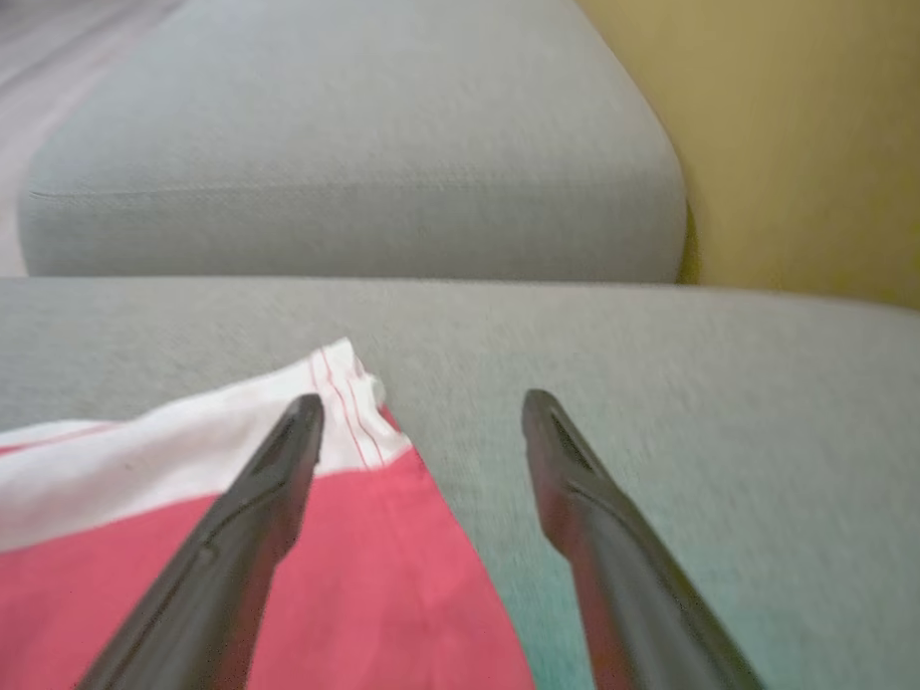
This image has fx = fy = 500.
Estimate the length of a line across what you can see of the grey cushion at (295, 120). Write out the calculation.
Real size ≈ 50.8 cm
Endpoints: (70, 118), (659, 125)
Size in the image = √((659 - 70)² + (125 - 118)²) = 589 px
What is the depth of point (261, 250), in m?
0.39
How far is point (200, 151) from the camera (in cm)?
37.9
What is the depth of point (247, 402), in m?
0.17
